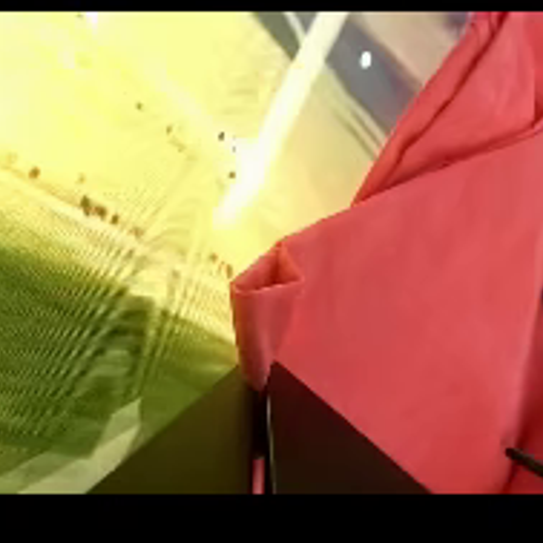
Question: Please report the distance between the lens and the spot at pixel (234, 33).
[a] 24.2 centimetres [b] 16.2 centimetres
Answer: b

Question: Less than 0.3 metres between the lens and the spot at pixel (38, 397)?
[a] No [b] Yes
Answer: b

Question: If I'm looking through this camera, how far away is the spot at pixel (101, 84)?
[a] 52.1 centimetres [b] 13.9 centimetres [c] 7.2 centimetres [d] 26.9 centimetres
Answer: b

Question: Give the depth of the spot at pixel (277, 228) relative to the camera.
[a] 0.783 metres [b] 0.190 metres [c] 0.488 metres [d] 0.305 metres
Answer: b

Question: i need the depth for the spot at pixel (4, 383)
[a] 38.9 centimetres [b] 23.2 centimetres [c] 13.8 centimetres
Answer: c

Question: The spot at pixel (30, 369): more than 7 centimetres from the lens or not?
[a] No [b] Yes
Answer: b

